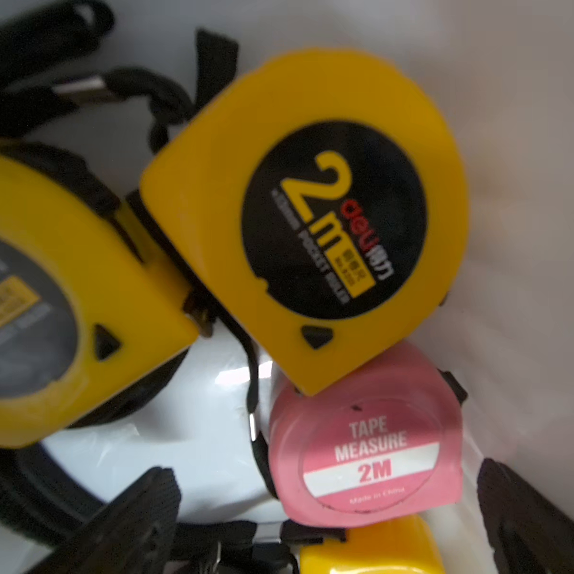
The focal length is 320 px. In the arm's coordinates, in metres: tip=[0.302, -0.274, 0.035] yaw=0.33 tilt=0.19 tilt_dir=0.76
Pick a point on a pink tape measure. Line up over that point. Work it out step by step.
Pink tape measure: at (366, 446)
Where the gripper would land: (328, 480)
Gap right in the image ~ 0.010 m
Gap up in the image ~ 0.011 m
Image right, in the arm's axes = (cos(yaw), sin(yaw)) = (cos(0.33), sin(0.33)) = (0.946, 0.324)
Image up, in the arm's axes = (-sin(yaw), cos(yaw)) = (-0.324, 0.946)
Move = gap right * image right + gap up * image up = 0.010 * (0.946, 0.324) + 0.011 * (-0.324, 0.946) = (0.006, 0.014) m
New position = tip + move = (0.302, -0.274) + (0.006, 0.014) = (0.308, -0.260) m
Length of the move = sqrt(0.006**2 + 0.014**2) = 0.015 m
Lined up to begin with (within 0.02 m)? 0.015 < 0.02, so yes
